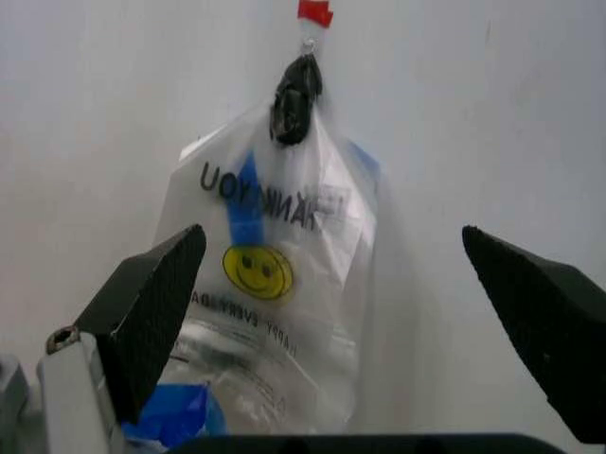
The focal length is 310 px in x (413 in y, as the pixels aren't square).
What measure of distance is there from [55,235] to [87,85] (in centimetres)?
23.6

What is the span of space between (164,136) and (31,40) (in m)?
0.359

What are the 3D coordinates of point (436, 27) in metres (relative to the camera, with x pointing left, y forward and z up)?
(-0.205, 0.461, 0.229)

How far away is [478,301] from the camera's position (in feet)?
1.450

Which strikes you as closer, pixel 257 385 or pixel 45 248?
pixel 257 385

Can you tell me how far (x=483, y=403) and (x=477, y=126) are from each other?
0.986 feet

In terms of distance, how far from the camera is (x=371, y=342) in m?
0.471

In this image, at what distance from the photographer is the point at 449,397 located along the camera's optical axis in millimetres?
449

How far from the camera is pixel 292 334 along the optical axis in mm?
433

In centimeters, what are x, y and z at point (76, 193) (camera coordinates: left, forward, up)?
(44.7, 60.6, 5.5)

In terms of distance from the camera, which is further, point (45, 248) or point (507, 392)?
point (45, 248)

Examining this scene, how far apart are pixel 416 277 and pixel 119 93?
591mm

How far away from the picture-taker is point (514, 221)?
43.3 cm

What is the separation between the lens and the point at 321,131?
460mm

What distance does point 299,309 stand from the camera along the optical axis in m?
0.434

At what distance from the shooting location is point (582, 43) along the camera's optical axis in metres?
0.419

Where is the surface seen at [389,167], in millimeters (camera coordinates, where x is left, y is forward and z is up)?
(-136, 473, 71)

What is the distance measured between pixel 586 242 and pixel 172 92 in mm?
669

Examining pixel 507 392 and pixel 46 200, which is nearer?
pixel 507 392

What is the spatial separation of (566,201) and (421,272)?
0.204 metres

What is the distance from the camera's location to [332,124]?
19.41 inches
